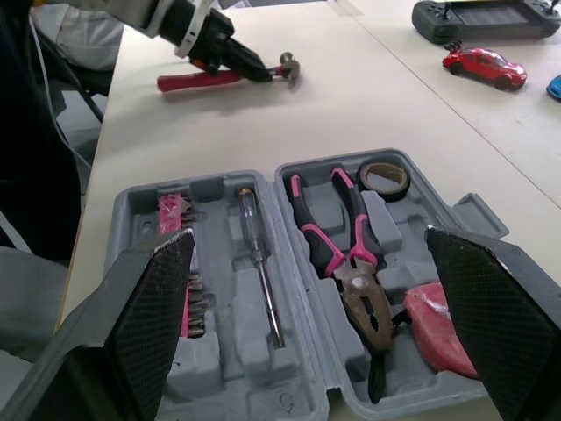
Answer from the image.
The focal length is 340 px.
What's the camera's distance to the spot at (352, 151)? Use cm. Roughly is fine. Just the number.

34

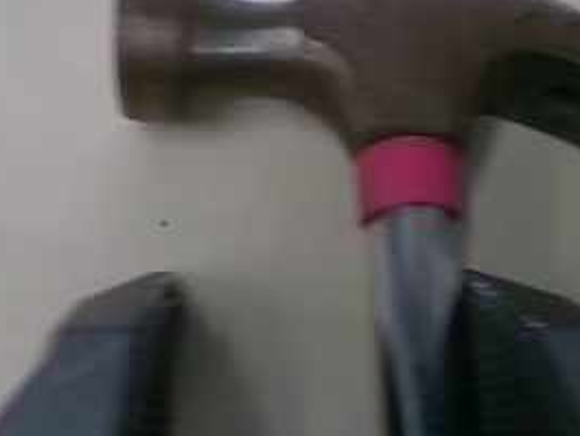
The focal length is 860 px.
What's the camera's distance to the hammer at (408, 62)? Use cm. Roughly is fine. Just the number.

10

